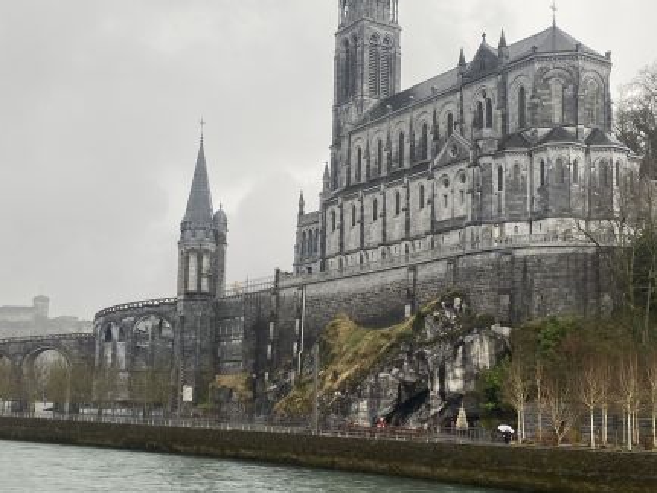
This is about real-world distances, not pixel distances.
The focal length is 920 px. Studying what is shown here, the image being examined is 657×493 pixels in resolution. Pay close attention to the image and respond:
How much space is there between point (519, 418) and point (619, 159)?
1154 inches

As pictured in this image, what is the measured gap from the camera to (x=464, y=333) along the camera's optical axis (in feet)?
175

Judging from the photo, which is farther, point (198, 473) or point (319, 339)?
point (319, 339)

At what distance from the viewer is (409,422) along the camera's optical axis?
53843 mm

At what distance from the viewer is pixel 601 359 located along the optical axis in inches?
1768

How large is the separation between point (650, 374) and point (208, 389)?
147 ft

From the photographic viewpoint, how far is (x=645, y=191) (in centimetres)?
5431

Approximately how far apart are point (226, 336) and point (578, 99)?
34.1 metres

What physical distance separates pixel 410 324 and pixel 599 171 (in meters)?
19.1

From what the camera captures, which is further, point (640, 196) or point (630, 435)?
point (640, 196)

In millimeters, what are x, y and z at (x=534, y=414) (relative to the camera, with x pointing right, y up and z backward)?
(10085, -8295, -45718)

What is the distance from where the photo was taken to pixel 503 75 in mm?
75104

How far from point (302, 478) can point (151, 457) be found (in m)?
14.9

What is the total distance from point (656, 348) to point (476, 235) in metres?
23.1

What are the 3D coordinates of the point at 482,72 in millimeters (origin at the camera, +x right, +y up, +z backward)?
(12598, 14240, -78273)

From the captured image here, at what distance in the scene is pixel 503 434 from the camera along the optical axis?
39.5 m

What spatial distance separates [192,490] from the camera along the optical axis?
1158 inches

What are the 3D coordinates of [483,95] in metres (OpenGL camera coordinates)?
(12.63, 12.26, -77.58)

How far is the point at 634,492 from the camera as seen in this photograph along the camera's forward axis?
27.8 meters

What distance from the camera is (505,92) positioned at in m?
75.0

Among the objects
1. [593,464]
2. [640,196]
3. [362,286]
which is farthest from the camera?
[362,286]

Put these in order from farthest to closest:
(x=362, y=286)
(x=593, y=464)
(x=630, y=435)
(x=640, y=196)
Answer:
(x=362, y=286)
(x=640, y=196)
(x=630, y=435)
(x=593, y=464)

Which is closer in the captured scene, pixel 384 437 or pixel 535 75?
pixel 384 437
